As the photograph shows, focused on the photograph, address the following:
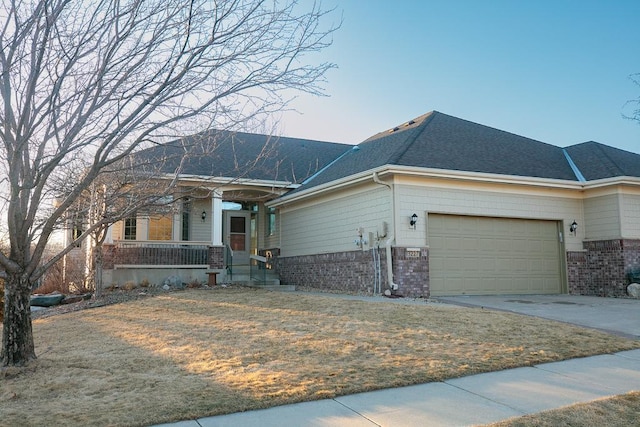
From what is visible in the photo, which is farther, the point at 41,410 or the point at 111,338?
the point at 111,338

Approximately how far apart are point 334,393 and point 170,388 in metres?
1.71

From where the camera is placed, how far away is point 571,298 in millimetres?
13906

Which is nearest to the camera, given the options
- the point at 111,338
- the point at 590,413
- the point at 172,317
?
the point at 590,413

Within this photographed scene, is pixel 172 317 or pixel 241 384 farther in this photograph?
pixel 172 317

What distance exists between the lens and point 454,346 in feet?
23.3

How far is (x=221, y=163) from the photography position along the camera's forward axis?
18312 millimetres

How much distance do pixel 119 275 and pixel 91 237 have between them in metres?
1.43

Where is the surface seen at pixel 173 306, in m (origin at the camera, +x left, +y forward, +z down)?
(3.20, 11.25, 2.03)

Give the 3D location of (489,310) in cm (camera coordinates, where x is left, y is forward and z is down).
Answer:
(-340, 1036, 195)

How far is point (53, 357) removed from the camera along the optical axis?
7.05 m

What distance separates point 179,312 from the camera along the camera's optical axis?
34.1 feet

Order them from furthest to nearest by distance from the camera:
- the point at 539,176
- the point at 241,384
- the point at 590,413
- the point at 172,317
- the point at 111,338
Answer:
the point at 539,176
the point at 172,317
the point at 111,338
the point at 241,384
the point at 590,413

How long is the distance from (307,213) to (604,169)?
9.28m

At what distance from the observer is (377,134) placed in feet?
66.9

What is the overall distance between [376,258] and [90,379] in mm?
8875

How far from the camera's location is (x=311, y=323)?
8.55 meters

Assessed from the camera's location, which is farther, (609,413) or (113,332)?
(113,332)

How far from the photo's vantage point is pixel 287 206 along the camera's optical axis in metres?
18.6

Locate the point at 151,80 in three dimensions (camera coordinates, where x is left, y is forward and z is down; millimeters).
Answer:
(2181, 6676, -1722)

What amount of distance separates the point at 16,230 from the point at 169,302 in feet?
18.8

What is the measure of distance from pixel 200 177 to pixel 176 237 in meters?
3.82

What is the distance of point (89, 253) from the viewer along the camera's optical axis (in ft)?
54.4
